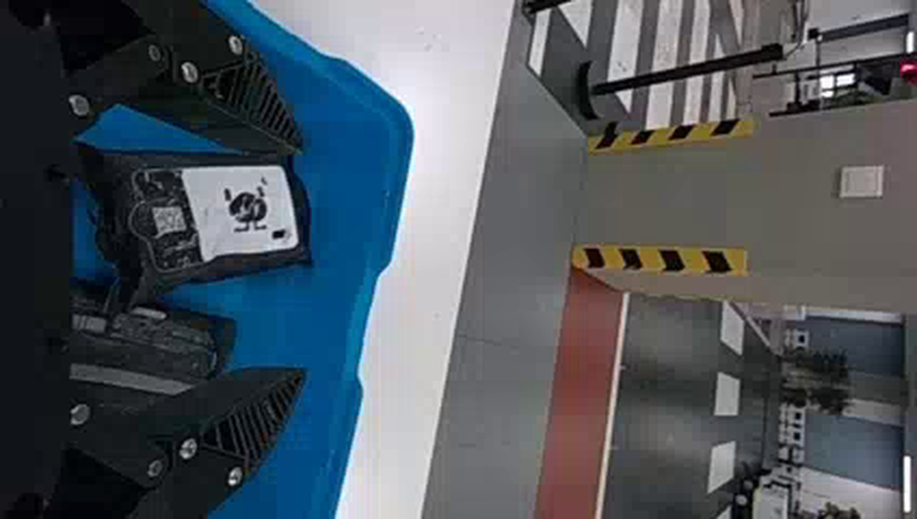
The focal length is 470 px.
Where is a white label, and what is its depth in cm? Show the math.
Pixel: (241, 200)
Edges: (194, 215), (290, 202)
Apparent span = sqrt((290 - 194)^2 + (215 - 202)^2) = 97 px
Real span ≈ 5.8 cm
Distance = focal length * real span / apparent span = 470 * 5.8 / 97 = 28.1 cm
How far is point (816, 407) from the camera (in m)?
10.585
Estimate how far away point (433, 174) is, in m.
0.486
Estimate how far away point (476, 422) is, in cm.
186.9
